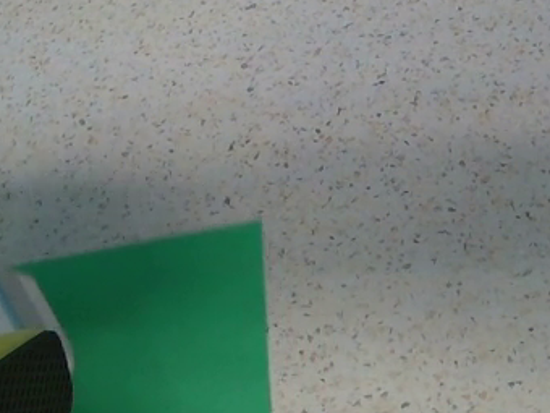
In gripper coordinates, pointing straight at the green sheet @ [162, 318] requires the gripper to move down.
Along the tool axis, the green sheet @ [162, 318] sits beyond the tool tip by 6.3 inches.
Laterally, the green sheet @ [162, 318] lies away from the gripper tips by 3.8 inches to the left.
